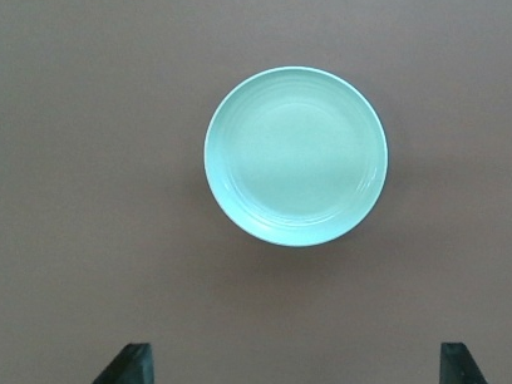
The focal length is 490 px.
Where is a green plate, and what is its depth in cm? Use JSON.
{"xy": [295, 142], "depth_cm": 54.0}
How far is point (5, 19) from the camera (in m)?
0.52
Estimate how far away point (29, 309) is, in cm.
58.5
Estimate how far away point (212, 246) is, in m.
0.57
